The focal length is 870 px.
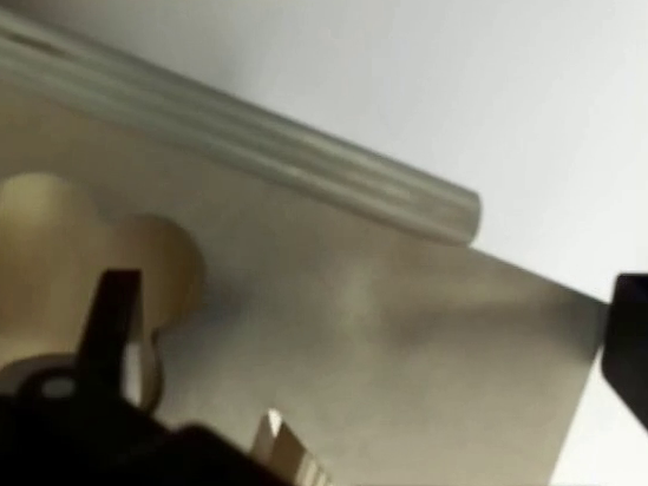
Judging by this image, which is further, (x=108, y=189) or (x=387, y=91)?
(x=387, y=91)

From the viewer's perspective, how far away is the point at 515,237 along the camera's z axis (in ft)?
1.04

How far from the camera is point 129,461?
0.09 metres

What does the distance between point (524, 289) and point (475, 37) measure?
0.15 meters

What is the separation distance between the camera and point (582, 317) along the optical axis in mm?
172

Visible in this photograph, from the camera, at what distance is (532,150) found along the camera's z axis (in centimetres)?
31.4

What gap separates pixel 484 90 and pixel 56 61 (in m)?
0.20

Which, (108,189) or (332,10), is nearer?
(108,189)

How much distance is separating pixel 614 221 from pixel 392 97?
0.323ft

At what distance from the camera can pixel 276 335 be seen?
159 mm

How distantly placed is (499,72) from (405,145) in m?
0.04

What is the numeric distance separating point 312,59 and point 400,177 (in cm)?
13.5

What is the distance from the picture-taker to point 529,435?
17.3 cm

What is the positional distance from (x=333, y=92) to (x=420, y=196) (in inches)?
5.31

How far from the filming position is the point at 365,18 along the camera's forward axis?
0.931ft

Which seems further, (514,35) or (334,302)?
(514,35)

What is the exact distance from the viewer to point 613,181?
0.33 m

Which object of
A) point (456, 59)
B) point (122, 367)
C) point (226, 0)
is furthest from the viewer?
point (456, 59)

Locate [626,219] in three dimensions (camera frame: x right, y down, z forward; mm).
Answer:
(108, -9, 332)

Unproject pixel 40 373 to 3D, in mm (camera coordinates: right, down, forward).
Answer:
(-38, 18, 113)

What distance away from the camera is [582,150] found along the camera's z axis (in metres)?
0.32

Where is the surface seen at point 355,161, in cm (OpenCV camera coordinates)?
(0.5, -1.4, 15.1)

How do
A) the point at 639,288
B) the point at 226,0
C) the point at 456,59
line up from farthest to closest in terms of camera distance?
the point at 456,59, the point at 226,0, the point at 639,288
